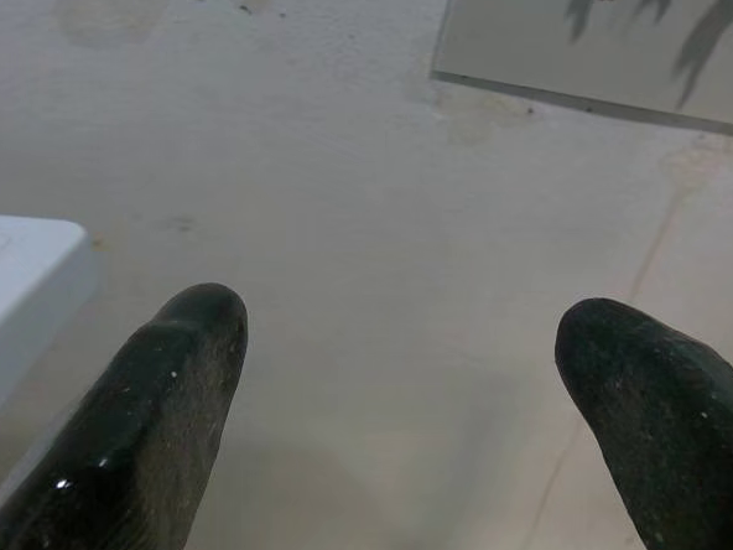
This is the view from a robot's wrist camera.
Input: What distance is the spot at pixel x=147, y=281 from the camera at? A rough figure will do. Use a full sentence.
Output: The camera is separated from the spot at pixel x=147, y=281 by 49 cm.
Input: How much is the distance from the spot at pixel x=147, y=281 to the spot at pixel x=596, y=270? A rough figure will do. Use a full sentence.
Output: As the crow flies, the spot at pixel x=147, y=281 to the spot at pixel x=596, y=270 is 46 cm.
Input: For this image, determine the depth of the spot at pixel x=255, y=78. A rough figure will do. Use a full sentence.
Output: The estimated depth of the spot at pixel x=255, y=78 from the camera is 40 cm.
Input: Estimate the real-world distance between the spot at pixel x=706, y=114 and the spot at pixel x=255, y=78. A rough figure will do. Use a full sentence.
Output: The direct distance between the spot at pixel x=706, y=114 and the spot at pixel x=255, y=78 works out to 40 cm.
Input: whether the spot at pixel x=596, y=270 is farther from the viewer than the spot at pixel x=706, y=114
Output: Yes.
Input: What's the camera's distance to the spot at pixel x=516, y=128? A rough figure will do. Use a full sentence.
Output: Looking through the camera, the spot at pixel x=516, y=128 is about 44 cm away.
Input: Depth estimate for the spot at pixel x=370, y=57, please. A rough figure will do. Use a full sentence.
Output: The estimated depth of the spot at pixel x=370, y=57 from the camera is 40 cm.
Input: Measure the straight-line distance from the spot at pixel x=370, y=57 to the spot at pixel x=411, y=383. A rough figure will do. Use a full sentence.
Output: The segment joining the spot at pixel x=370, y=57 and the spot at pixel x=411, y=383 has a length of 35 cm.
